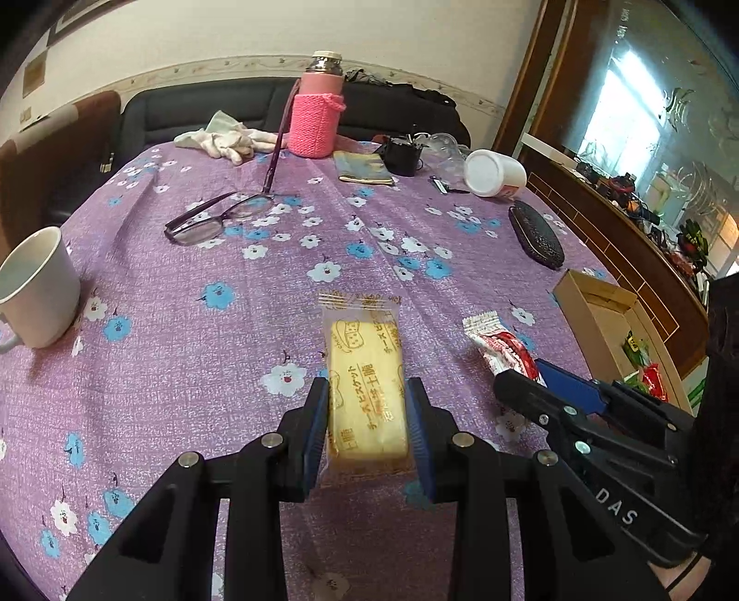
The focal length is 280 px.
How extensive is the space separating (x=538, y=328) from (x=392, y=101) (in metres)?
1.375

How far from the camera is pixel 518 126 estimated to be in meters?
1.193

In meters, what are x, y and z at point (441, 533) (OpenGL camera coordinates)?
(0.040, -0.119, -0.114)

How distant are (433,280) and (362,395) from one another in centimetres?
15.4

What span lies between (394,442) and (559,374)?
0.364 feet

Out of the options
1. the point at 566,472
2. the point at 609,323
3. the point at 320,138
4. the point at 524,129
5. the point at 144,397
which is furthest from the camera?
the point at 524,129

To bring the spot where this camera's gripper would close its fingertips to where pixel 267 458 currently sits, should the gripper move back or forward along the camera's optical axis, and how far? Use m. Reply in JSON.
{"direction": "back", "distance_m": 0.061}

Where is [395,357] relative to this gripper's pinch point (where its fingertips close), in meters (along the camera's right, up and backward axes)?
(0.013, 0.013, -0.002)

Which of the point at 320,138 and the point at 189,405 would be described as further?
the point at 320,138

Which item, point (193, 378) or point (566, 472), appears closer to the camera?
point (566, 472)

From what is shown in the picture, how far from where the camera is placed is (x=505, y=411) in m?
0.172

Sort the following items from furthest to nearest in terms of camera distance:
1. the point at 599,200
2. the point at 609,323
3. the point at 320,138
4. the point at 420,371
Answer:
1. the point at 599,200
2. the point at 320,138
3. the point at 609,323
4. the point at 420,371

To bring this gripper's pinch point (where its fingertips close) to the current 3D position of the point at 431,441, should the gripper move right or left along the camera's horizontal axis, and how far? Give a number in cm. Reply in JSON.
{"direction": "right", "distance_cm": 1.9}

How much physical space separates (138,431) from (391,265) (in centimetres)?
22.9

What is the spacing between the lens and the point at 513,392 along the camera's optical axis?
0.131m

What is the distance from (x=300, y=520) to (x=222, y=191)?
34.2 cm

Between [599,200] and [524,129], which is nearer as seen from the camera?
[599,200]

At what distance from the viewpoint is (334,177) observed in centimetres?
36.7

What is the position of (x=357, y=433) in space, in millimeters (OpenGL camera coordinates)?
(-4, -50, -108)

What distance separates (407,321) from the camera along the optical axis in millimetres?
209

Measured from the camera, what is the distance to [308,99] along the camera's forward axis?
13.26 inches

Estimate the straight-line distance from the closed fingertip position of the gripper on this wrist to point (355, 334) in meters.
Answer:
0.025

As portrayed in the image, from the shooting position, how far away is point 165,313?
16.7 cm

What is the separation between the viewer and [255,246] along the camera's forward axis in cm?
22.7

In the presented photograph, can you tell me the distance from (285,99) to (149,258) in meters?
1.220

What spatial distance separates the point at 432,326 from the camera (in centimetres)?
20.8

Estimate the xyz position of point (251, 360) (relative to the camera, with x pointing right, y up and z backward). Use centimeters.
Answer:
(-7.2, -3.0, -16.3)
